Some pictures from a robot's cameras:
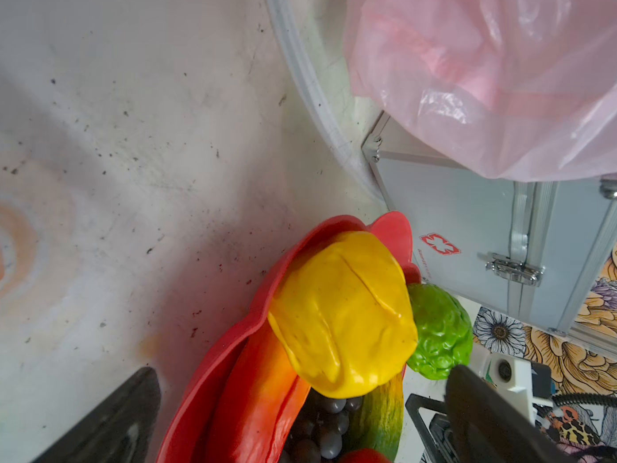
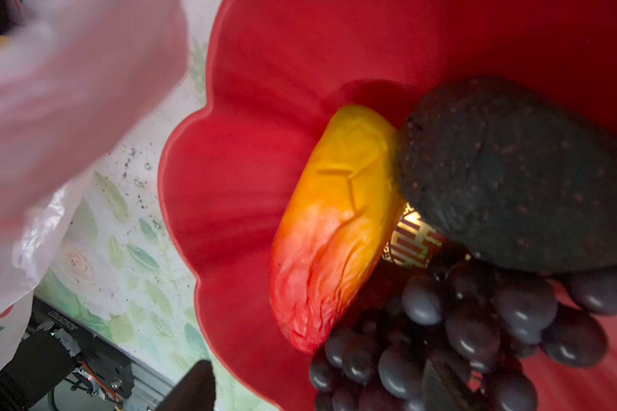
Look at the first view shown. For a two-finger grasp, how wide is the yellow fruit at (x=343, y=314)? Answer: ~6.6 centimeters
